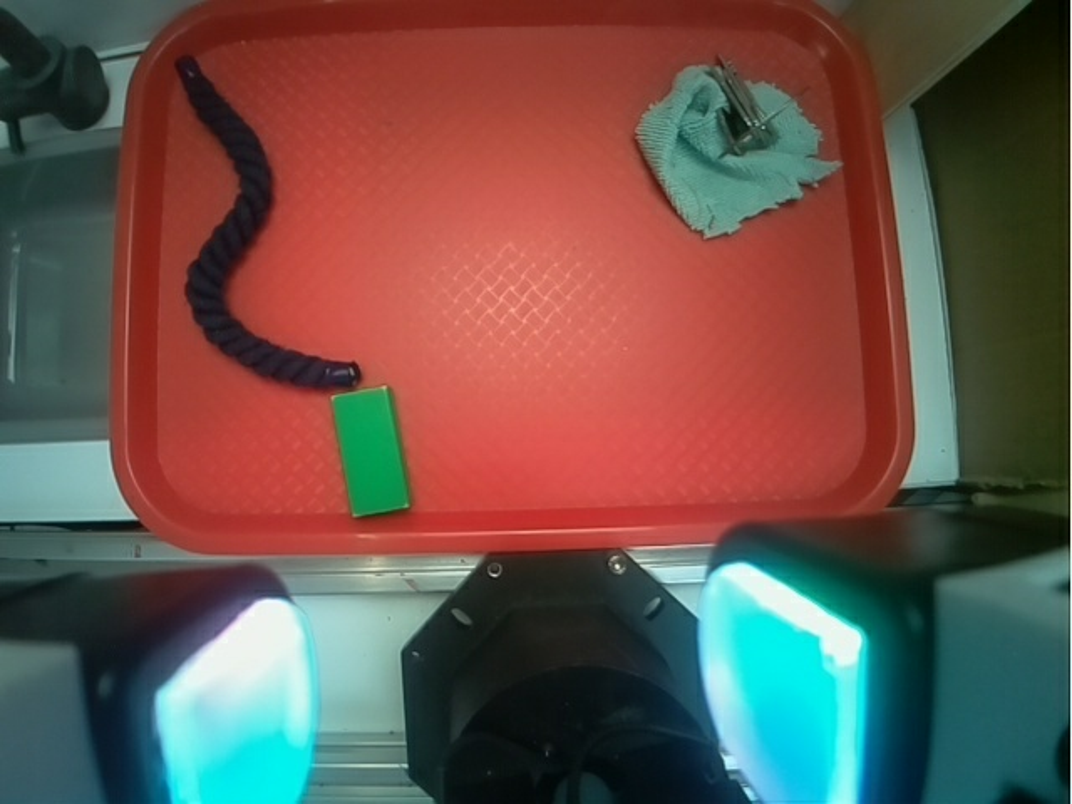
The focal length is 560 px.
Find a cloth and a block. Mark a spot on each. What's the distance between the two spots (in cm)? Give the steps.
Cloth: at (727, 159), depth ≈ 28.1 cm
Block: at (371, 451), depth ≈ 27.0 cm
Offset across the image ≈ 23.6 cm
Depth offset = 28.1 - 27.0 = 1.1 cm
Total distance = √(offset across the image² + depth offset²) = √(23.6² + 1.1²) = 23.6 cm
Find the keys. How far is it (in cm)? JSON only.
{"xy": [739, 113], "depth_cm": 28.1}
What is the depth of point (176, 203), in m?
0.28
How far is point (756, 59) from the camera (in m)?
0.30
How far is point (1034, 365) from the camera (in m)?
0.25
